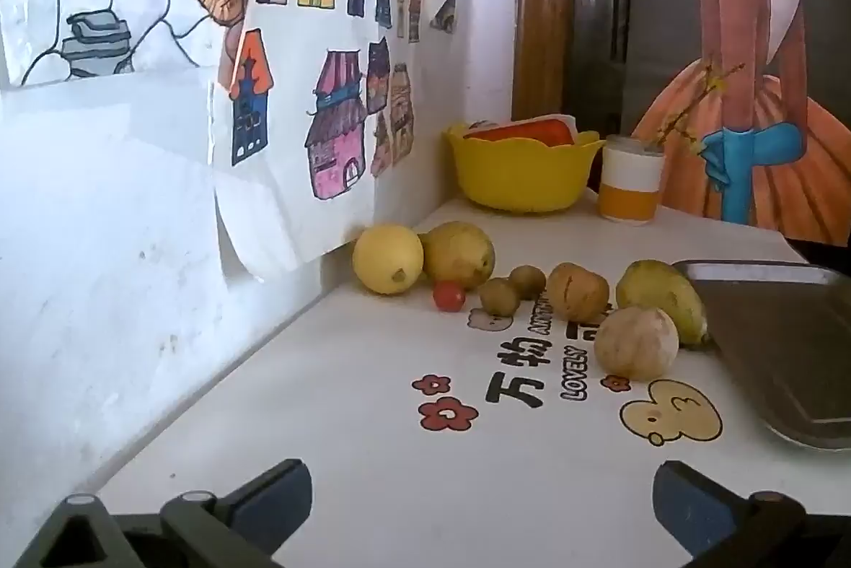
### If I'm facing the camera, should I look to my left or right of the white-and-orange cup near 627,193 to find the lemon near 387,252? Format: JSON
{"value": "right"}

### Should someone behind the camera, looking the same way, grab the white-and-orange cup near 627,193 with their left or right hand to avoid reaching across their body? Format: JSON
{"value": "right"}

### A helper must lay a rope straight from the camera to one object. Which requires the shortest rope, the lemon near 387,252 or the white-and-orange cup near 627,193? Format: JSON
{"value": "the lemon"}

